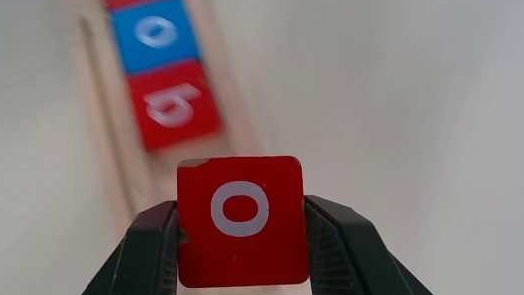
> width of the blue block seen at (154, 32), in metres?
It measures about 0.033 metres.
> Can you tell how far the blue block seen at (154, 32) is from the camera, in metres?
It's 0.173 metres away.
